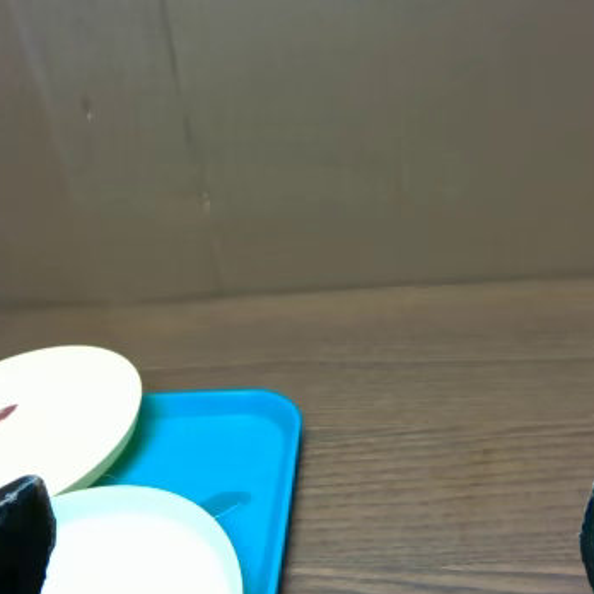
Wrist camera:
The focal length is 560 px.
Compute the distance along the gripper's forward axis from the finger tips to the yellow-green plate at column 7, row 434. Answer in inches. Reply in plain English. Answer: The approach-axis offset between the TCP and the yellow-green plate at column 7, row 434 is 10.6 in.
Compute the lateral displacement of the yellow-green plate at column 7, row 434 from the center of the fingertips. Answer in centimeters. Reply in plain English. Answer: Laterally, the yellow-green plate at column 7, row 434 lies away from the gripper tips by 23.7 cm left.
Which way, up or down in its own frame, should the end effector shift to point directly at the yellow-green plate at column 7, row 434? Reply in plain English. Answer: To aim directly at the yellow-green plate at column 7, row 434, the end effector must shift, in its own frame, down.
